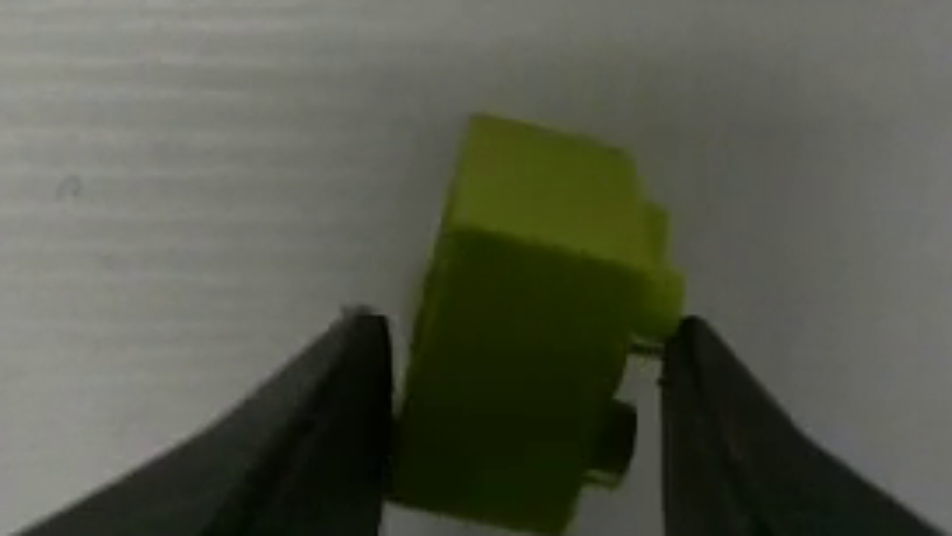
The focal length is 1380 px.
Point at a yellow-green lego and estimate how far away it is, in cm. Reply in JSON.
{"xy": [523, 299], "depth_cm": 12.7}
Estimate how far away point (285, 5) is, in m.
0.15
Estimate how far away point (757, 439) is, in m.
0.11
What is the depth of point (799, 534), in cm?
8.8
